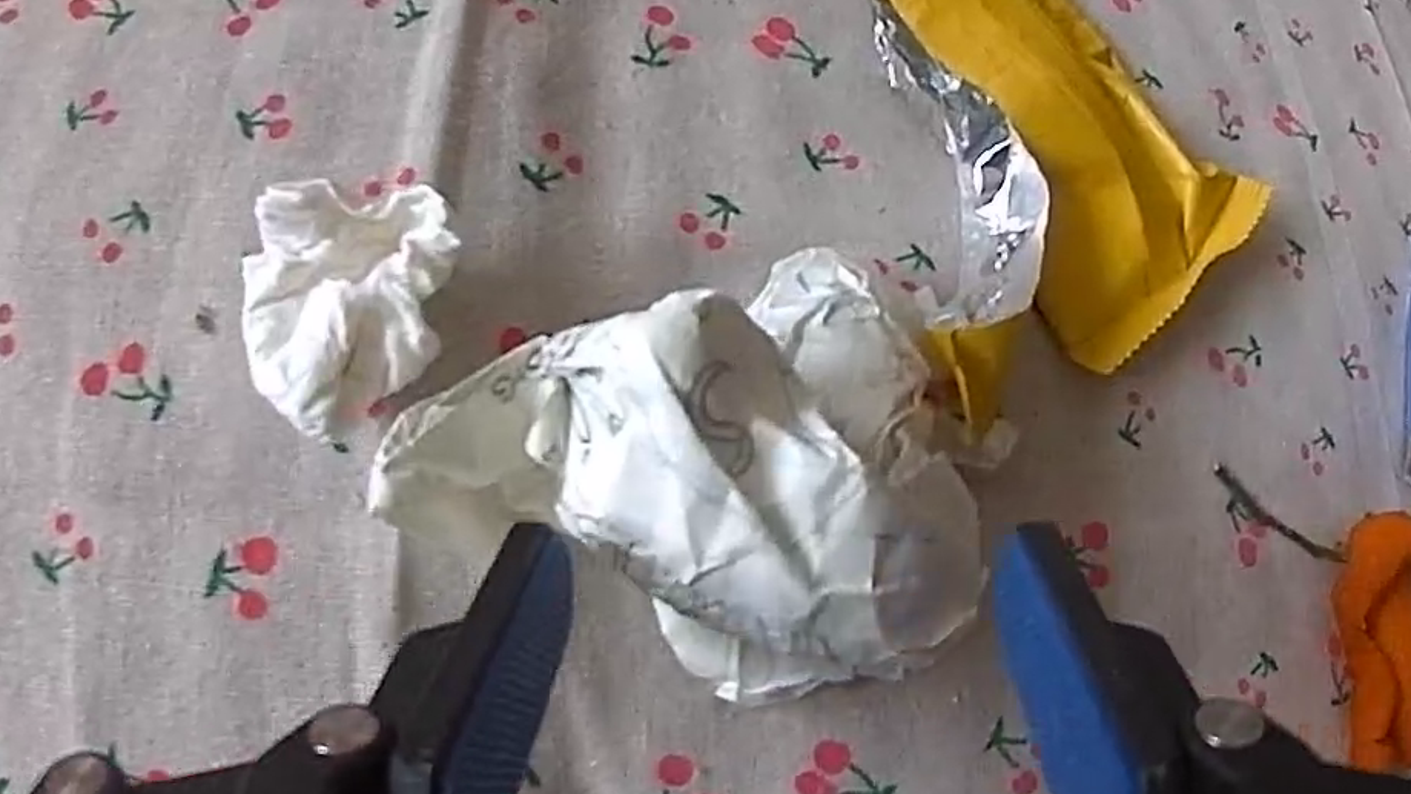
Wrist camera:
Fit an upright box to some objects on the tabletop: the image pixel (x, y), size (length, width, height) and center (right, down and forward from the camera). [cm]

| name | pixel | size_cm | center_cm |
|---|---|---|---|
| crumpled white tissue | [769, 470] | [8.5, 6.4, 4.8] | [0.0, 1.6, 13.7] |
| crumpled white tissue | [335, 323] | [3.8, 3.4, 2.2] | [-5.8, -1.1, 14.6] |

